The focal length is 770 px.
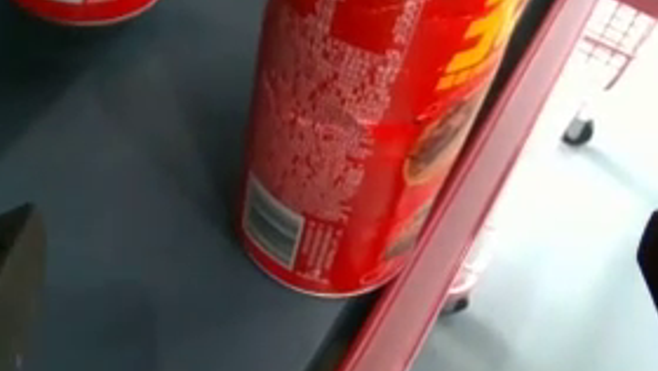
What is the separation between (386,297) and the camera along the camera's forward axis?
0.896 feet

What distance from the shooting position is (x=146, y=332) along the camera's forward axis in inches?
9.76

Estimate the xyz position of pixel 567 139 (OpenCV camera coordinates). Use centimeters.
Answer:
(47.9, -8.7, 159.8)

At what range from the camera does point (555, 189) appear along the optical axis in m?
1.517

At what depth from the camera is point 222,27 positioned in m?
0.336

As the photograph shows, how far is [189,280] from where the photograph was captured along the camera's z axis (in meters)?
0.262

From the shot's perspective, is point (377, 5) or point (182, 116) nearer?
point (377, 5)

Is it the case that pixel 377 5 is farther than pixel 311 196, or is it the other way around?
pixel 311 196

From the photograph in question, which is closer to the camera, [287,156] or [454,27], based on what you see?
[454,27]

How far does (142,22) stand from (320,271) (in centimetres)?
14.8

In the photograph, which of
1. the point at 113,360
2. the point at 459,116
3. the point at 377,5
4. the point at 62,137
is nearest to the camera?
the point at 377,5

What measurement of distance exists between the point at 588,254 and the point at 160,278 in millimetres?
1292

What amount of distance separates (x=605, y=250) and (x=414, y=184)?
4.364 feet

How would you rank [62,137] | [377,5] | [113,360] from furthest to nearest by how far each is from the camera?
[62,137] → [113,360] → [377,5]

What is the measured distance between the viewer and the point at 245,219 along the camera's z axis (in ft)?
0.846

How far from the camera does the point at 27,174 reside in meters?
0.278

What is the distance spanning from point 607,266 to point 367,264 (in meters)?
1.285

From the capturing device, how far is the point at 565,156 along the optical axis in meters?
1.573

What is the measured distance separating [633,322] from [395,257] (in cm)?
123.5

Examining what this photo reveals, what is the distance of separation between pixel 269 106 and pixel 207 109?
0.105 metres

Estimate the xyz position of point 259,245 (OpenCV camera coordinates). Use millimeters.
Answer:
(-23, 21, 256)

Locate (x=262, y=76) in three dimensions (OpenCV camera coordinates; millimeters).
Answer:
(-18, -28, 209)

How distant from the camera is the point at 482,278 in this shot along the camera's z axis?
1353mm
